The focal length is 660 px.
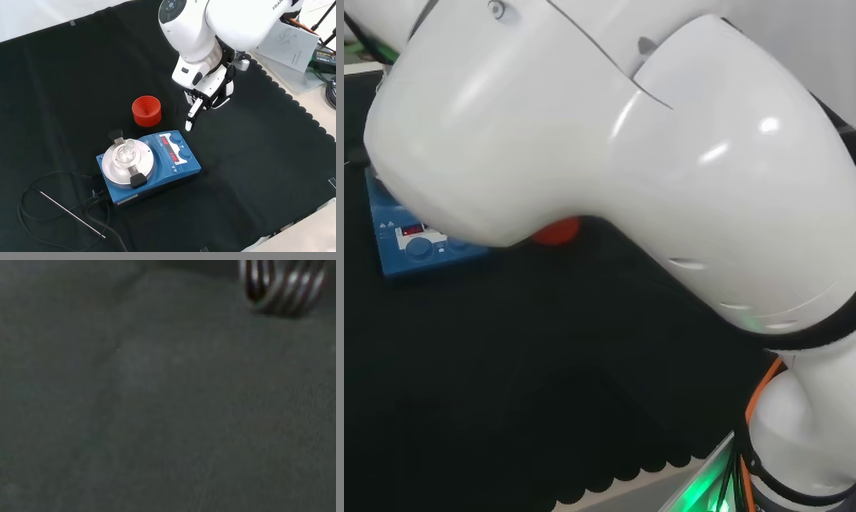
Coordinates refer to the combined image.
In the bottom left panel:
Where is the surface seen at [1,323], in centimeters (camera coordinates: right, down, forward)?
(-7.9, -3.0, 31.2)

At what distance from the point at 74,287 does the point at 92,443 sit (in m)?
0.079

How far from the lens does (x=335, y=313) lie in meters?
0.288

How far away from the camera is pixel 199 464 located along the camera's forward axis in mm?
272

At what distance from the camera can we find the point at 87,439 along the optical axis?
0.283 metres

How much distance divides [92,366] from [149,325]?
0.032 metres

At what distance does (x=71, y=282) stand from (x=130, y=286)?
0.096ft

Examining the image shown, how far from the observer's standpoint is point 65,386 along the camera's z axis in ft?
0.966

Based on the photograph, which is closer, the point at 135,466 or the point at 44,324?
the point at 135,466

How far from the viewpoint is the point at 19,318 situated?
311mm

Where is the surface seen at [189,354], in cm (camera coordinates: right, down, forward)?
(1.0, -1.4, 29.1)

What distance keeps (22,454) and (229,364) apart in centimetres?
9.8

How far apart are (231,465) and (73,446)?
68mm

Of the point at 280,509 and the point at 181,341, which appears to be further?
the point at 181,341

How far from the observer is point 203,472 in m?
0.270

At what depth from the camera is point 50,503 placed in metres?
0.274

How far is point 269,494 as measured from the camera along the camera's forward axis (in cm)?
26.3

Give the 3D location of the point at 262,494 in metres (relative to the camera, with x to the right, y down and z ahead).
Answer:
(0.037, 0.043, 0.263)

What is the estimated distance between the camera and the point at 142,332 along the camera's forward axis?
299 mm

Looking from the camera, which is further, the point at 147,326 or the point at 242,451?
the point at 147,326

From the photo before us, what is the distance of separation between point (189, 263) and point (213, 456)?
0.094 metres
